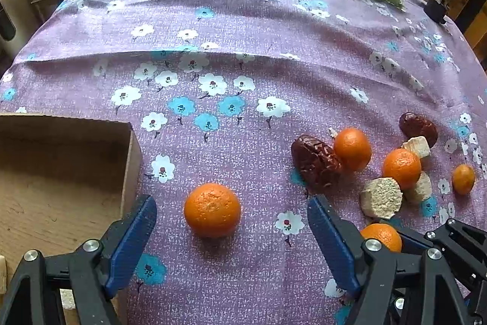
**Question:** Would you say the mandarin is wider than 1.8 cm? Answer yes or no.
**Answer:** Yes.

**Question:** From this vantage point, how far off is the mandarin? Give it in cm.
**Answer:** ~13.0 cm.

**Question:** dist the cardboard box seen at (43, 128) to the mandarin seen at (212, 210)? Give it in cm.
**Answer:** ~14.7 cm.

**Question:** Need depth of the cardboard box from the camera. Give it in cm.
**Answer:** ~14.0 cm.

